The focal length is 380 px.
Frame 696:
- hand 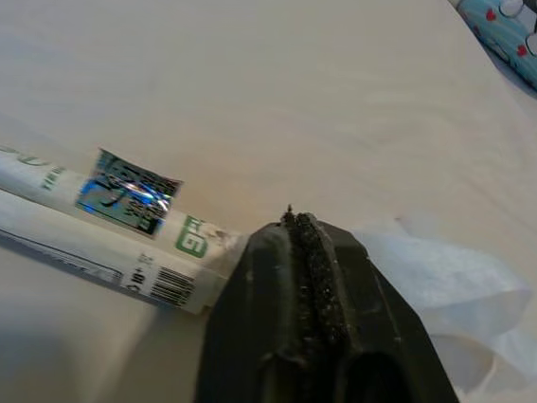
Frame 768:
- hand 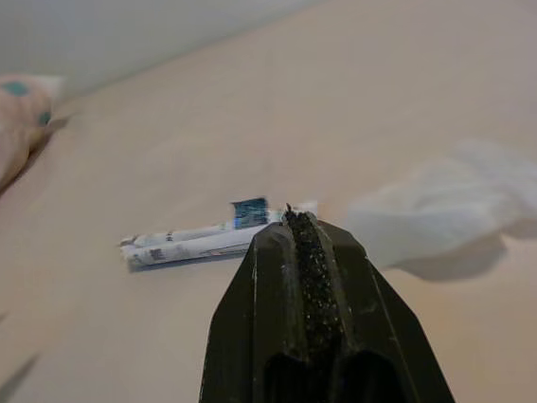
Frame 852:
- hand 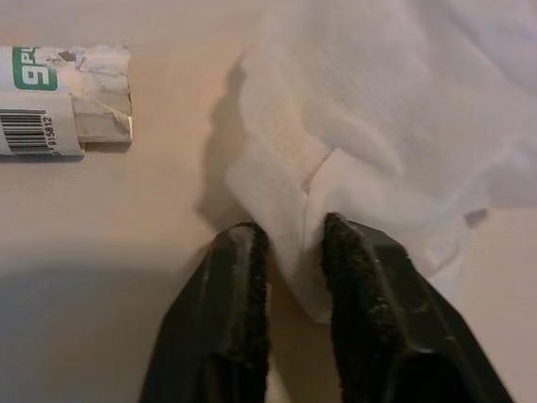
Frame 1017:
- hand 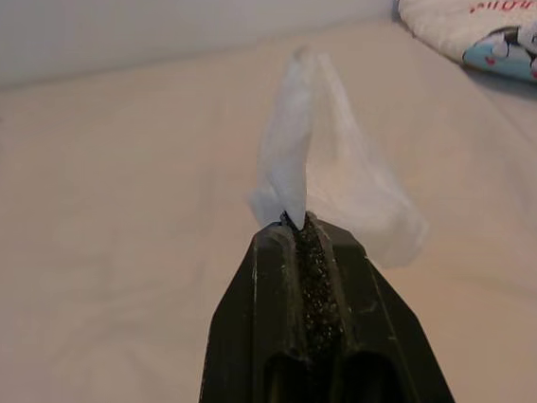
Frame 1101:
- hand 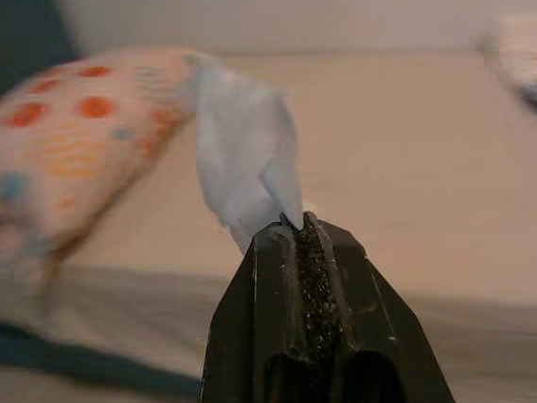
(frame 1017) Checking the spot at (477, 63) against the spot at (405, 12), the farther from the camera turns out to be the spot at (405, 12).
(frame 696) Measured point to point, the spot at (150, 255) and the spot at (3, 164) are 2.0in apart.
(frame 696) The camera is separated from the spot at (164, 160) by 5.5in.
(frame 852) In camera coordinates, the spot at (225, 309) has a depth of 2.5in.
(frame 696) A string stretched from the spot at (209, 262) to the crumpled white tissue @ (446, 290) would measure 2.7in.
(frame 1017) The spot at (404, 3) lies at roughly 30.0in from the camera.
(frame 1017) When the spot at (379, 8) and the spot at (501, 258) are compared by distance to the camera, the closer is the spot at (501, 258).
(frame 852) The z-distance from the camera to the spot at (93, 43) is 4.3in.
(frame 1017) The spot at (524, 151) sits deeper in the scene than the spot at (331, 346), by 12.8in.
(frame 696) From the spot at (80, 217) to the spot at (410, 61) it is 12.3in.
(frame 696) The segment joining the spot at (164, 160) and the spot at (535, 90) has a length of 18.4in.
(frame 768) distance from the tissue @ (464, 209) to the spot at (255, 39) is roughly 25.4in
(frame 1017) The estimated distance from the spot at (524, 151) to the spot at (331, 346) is 16.2in.
